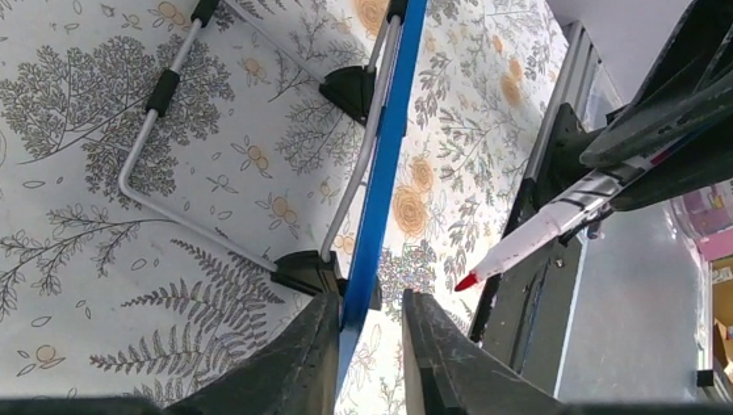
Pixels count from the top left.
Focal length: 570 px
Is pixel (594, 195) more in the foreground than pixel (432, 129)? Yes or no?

Yes.

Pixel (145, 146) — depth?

306 mm.

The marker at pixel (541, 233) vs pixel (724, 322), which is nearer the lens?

The marker at pixel (541, 233).

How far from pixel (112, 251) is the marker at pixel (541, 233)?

210 mm.

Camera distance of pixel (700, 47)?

184 mm.

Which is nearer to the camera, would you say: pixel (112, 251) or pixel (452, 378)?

Pixel (452, 378).

